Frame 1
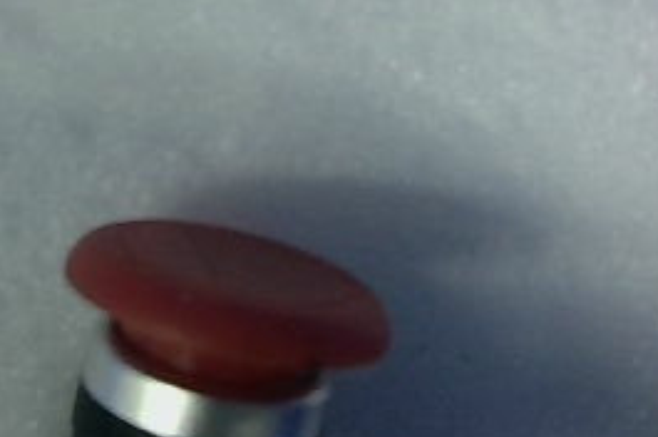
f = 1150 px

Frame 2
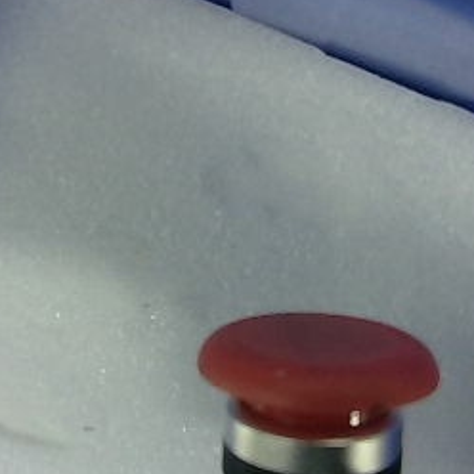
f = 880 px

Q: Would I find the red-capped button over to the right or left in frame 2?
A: Right
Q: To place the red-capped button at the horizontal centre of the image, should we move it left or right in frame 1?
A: Right
